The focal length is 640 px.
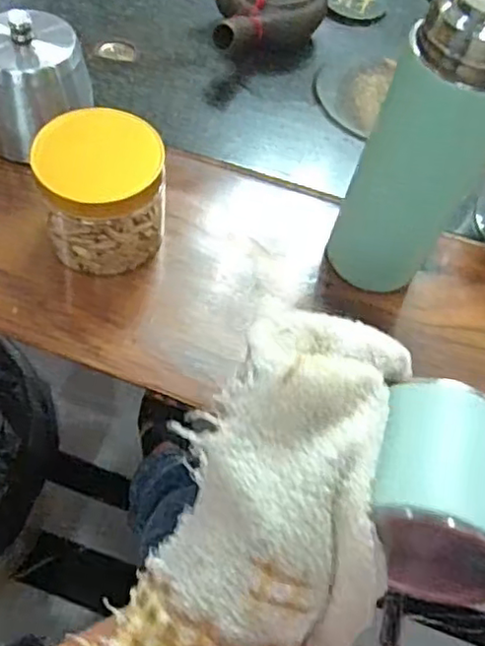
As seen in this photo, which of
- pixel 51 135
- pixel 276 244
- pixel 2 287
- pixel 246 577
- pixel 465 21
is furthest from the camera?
pixel 276 244

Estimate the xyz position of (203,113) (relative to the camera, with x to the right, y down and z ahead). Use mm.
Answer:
(-34, -181, 539)

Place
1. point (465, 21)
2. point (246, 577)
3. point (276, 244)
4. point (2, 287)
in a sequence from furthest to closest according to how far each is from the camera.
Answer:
1. point (276, 244)
2. point (2, 287)
3. point (465, 21)
4. point (246, 577)

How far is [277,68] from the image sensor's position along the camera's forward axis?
1.911 feet

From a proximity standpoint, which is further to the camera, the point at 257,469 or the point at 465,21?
the point at 465,21

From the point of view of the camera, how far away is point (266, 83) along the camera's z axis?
0.568 meters

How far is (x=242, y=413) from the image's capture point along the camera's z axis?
0.760 feet

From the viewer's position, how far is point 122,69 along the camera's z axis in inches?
21.81

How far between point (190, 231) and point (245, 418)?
0.266 meters

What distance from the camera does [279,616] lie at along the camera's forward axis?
0.227m

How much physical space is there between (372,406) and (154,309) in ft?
0.754

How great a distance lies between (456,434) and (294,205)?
28.1 centimetres

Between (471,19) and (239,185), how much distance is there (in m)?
0.237

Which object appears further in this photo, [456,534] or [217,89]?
[217,89]

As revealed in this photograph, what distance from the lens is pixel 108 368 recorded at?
40.5 centimetres

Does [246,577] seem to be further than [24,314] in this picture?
No

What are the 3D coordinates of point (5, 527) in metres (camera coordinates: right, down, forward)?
(-0.267, 0.229, 0.732)

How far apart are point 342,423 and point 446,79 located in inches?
7.66

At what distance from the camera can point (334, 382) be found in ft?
0.753

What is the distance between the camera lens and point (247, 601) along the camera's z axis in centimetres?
22.7

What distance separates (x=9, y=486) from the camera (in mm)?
710

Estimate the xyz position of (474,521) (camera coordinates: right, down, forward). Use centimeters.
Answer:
(8.1, 6.9, 23.3)

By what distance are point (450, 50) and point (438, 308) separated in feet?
0.656
